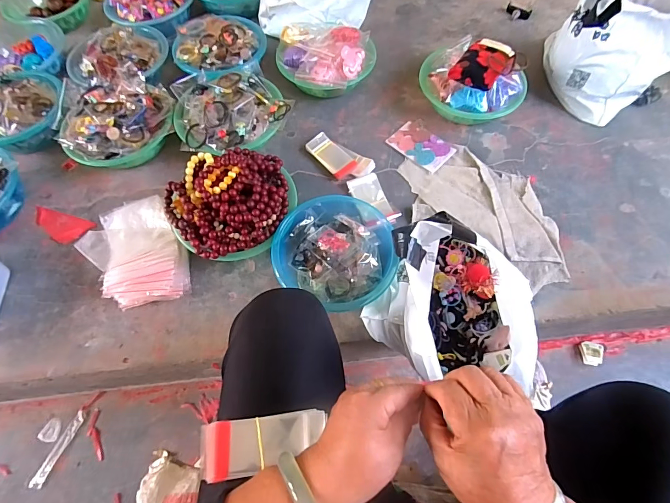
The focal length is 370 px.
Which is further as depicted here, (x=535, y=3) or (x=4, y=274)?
(x=535, y=3)

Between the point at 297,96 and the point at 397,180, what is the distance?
13.61 inches

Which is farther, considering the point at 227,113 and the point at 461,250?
the point at 227,113

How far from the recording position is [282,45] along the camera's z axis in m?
0.912

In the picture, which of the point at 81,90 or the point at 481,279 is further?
the point at 81,90

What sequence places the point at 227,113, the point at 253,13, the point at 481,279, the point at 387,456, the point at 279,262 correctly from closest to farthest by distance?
the point at 387,456 → the point at 481,279 → the point at 279,262 → the point at 227,113 → the point at 253,13

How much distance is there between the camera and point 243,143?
31.54 inches

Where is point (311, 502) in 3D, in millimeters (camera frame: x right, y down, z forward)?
(-17, 179, 265)

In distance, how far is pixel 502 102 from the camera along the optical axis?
0.832 m

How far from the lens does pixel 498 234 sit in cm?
76.0

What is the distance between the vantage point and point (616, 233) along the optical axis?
783 mm

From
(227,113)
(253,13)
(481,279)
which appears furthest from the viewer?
(253,13)

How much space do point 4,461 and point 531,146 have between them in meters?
1.346

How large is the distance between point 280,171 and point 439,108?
0.411 meters

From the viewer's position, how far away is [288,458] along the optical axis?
11.52 inches

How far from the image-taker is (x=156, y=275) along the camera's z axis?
67.1cm

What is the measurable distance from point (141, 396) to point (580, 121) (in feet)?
3.994

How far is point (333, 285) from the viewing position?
2.296 ft

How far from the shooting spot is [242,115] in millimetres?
806

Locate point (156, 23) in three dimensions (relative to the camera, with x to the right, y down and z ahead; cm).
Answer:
(-47.9, -61.0, 99.6)

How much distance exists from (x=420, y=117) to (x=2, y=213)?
3.077 feet

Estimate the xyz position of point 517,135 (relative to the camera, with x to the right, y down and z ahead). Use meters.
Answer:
(0.438, -0.278, 0.893)

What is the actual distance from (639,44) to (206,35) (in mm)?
1019
